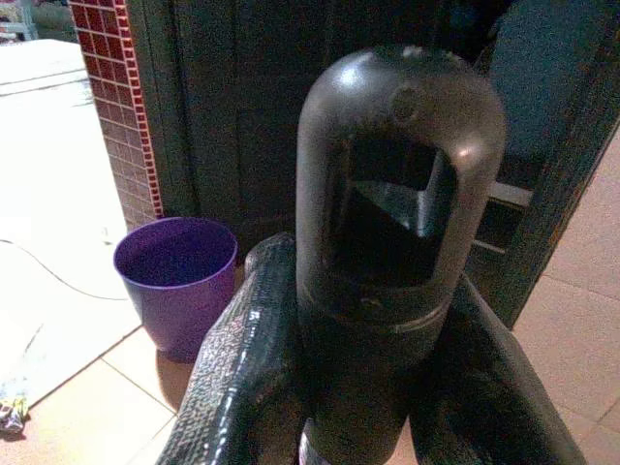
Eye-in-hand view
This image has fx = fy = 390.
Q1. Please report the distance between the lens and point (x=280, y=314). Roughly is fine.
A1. Point (x=280, y=314) has a depth from the camera of 7 cm.

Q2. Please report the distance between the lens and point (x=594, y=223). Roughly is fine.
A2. Point (x=594, y=223) has a depth from the camera of 54 cm.

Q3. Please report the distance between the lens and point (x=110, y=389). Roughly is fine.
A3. Point (x=110, y=389) has a depth from the camera of 94 cm.

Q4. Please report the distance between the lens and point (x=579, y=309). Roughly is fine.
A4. Point (x=579, y=309) has a depth from the camera of 61 cm.

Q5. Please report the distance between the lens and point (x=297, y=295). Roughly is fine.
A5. Point (x=297, y=295) has a depth from the camera of 7 cm.

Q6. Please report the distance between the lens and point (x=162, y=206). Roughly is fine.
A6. Point (x=162, y=206) has a depth from the camera of 108 cm.

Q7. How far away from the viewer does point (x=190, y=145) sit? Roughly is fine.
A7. The picture puts point (x=190, y=145) at a depth of 104 cm.

